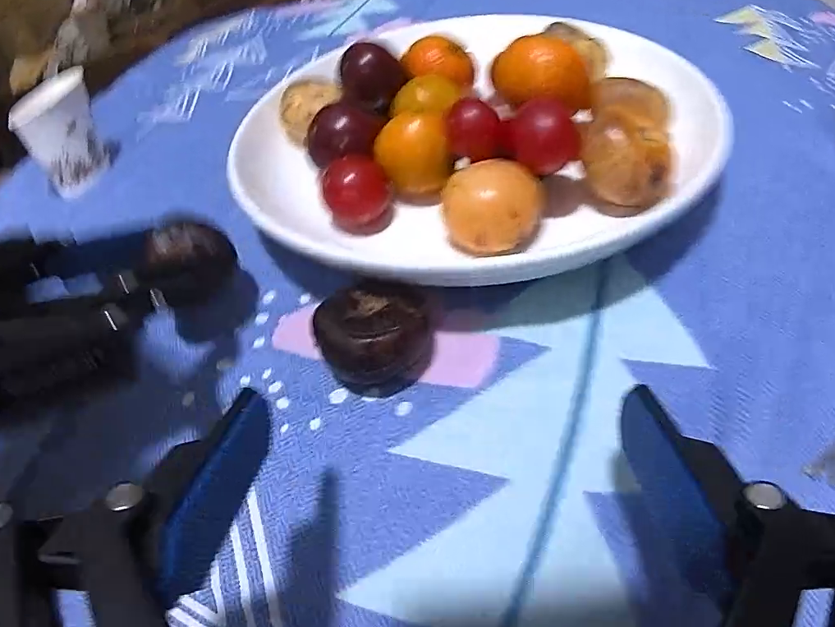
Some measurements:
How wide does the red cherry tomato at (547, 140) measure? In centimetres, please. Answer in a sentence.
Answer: The red cherry tomato at (547, 140) is approximately 2.7 cm in width.
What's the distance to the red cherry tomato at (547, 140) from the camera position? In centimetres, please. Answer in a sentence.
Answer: The range from the camera to the red cherry tomato at (547, 140) is 18.8 cm.
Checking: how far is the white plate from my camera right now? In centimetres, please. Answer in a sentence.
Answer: The white plate lies at roughly 24.4 cm from the camera.
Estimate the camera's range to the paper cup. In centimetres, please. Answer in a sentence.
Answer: From the viewpoint of this photo, the paper cup is 27.8 cm away.
